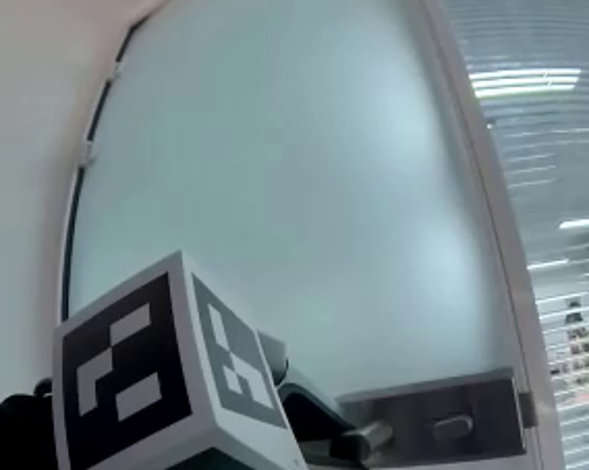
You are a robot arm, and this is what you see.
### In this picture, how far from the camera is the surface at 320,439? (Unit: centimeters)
around 20.9 cm

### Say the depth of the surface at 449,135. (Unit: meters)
around 0.474 m

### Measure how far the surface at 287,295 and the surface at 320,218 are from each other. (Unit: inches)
around 5.0 in

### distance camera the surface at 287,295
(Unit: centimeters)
around 48.6 cm

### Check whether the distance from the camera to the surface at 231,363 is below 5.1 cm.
no

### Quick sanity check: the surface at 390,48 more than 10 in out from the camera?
yes

